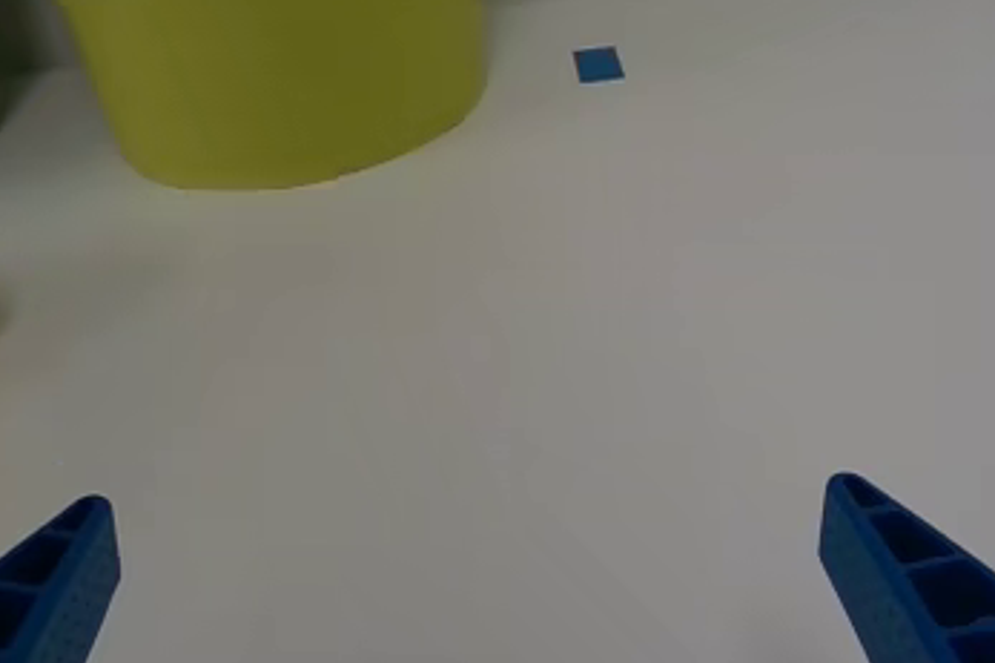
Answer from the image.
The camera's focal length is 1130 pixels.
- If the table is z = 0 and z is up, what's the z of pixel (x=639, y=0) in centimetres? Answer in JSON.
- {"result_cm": 0}
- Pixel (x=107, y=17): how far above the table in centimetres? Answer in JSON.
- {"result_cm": 7}
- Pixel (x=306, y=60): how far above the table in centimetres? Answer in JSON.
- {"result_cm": 5}
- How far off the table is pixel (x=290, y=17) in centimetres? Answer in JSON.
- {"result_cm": 6}
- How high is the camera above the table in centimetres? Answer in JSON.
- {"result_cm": 18}
